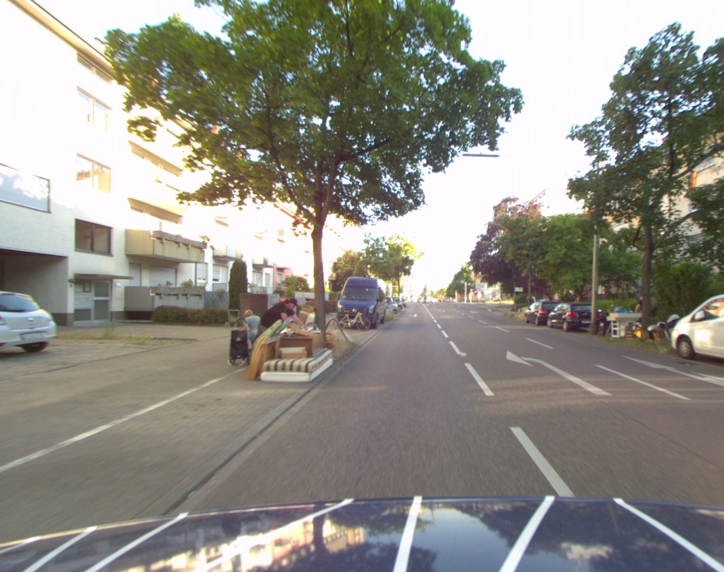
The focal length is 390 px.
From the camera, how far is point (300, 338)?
838 cm

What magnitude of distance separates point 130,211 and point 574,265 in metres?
26.1

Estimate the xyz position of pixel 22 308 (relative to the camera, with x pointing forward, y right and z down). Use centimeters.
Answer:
(1011, -754, 55)

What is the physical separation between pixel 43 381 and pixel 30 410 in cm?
206

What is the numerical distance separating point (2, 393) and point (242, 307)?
52.0ft

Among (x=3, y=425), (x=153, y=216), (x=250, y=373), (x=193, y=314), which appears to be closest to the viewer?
(x=3, y=425)

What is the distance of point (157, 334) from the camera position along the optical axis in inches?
637

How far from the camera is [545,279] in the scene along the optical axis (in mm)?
34341

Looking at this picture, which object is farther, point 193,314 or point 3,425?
point 193,314

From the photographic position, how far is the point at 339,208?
12122 millimetres

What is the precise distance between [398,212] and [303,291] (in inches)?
1136

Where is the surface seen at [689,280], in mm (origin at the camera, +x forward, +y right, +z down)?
(14509, 13765, -253)

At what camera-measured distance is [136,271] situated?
21.8 m

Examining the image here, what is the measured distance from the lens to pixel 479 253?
55.9 metres

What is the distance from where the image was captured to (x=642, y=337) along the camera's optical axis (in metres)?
12.2

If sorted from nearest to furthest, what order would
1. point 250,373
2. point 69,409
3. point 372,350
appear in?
1. point 69,409
2. point 250,373
3. point 372,350

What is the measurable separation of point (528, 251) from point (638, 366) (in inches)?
734

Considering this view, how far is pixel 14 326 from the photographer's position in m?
9.62

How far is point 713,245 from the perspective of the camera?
11207 millimetres

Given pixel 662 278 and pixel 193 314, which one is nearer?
pixel 662 278

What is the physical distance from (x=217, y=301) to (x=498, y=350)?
19.9 metres

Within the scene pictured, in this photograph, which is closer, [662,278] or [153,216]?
[662,278]

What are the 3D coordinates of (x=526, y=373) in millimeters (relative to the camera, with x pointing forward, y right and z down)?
(7840, 3568, 1865)
